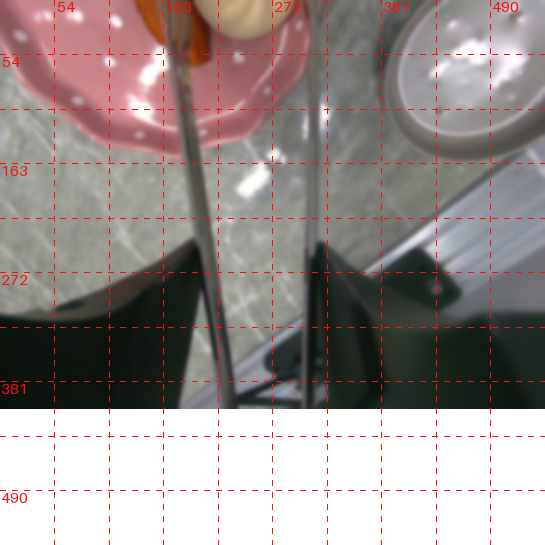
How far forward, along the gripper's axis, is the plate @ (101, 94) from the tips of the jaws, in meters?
0.115

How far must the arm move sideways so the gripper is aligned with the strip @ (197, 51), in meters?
0.040 left

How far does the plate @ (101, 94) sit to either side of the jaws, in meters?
0.108 left

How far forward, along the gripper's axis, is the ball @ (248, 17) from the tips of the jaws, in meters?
0.107

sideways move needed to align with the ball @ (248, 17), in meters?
0.008 left

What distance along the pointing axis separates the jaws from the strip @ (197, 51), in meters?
0.115

